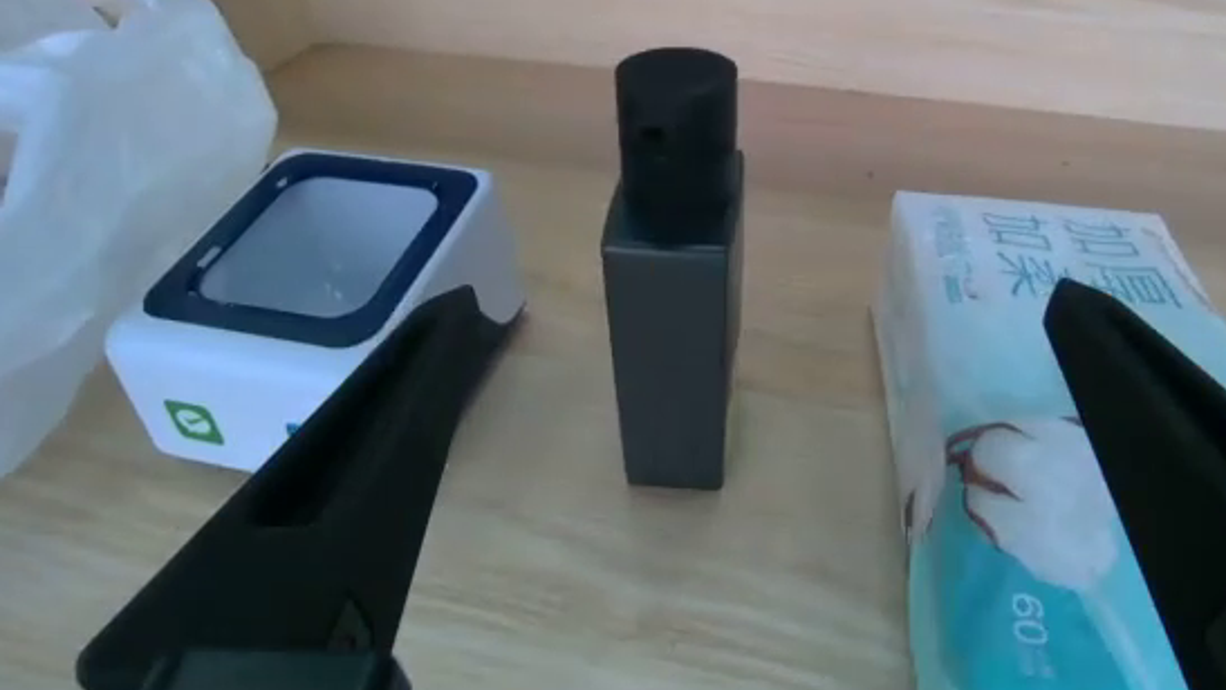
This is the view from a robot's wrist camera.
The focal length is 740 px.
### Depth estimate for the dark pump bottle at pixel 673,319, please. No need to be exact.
Somewhere near 0.19m.

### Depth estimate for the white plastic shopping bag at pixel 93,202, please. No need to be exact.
Somewhere near 0.23m.

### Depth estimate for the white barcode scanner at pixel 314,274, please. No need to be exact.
Somewhere near 0.25m.

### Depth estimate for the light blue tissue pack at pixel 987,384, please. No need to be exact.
Somewhere near 0.20m.

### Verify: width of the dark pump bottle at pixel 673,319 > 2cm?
Yes

